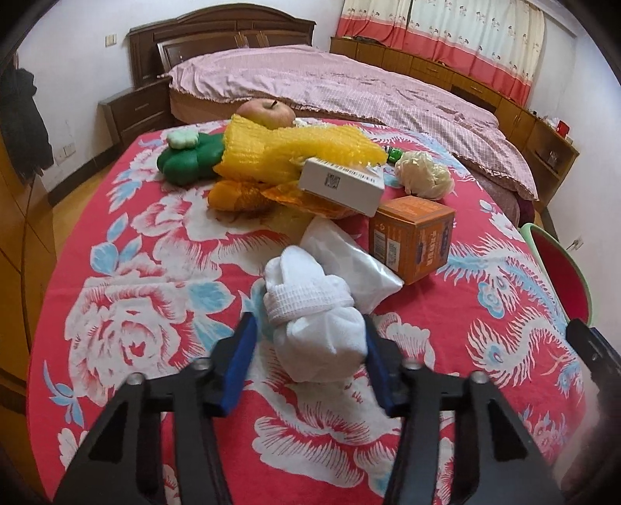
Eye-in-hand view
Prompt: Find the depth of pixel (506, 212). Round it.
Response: 53 cm

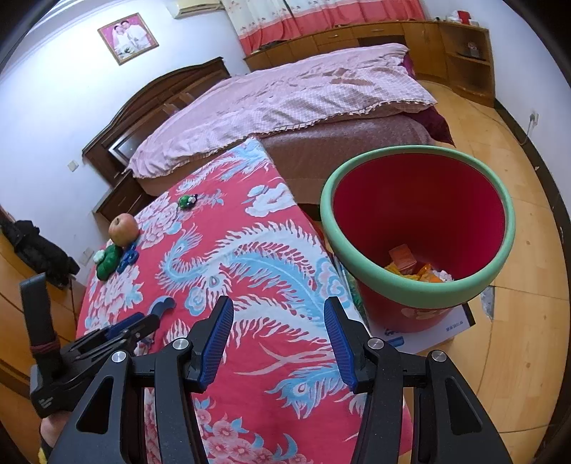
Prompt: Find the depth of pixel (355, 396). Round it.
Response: 11 cm

